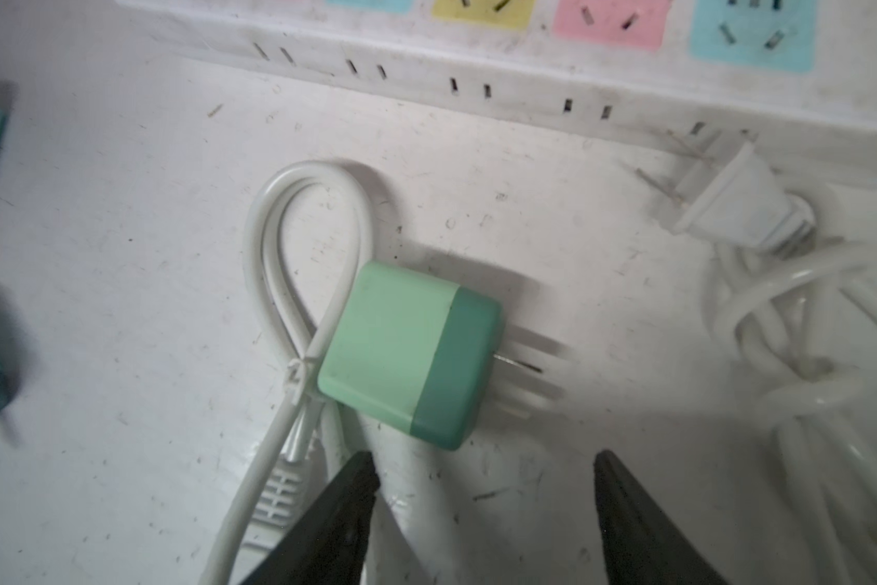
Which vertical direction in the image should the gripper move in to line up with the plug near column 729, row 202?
up
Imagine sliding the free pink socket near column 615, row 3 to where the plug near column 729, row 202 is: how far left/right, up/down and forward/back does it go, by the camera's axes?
right 1.2 in, then down 2.4 in, then back 0.4 in
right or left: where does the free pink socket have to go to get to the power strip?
right
